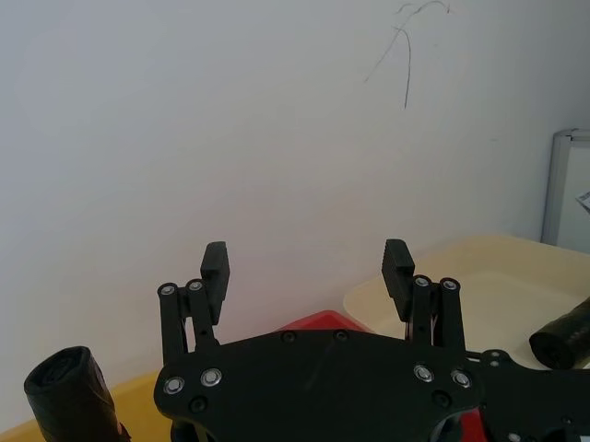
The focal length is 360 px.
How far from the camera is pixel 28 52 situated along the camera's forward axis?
308mm

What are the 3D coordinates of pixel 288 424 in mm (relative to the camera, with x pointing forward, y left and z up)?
(94, 2, -54)

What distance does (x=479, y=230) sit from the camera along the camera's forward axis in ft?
2.263

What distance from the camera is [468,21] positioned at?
1.772 ft

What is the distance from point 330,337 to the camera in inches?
4.64

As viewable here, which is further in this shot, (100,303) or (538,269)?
(538,269)

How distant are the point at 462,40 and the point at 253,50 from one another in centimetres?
34.1

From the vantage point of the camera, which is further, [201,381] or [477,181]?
[477,181]

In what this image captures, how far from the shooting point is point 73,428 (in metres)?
0.243

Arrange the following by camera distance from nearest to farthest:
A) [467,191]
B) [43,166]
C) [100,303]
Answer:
1. [43,166]
2. [100,303]
3. [467,191]

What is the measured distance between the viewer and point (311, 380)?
10.4 cm

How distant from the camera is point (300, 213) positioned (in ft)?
1.632

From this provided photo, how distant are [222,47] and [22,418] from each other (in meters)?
0.439

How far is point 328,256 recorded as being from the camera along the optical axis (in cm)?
54.7

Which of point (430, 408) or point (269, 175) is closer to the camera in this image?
point (430, 408)

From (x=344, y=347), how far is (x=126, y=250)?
34.6 cm

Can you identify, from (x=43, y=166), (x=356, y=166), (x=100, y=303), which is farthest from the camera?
(x=356, y=166)

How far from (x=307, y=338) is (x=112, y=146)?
32.5cm

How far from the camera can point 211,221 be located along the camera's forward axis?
436mm

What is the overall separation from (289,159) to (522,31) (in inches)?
18.77

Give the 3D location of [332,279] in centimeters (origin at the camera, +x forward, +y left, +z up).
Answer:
(56.2, -5.5, -9.9)

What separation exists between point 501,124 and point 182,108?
0.548m

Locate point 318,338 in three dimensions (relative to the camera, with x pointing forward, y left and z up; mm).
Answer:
(118, -7, -40)
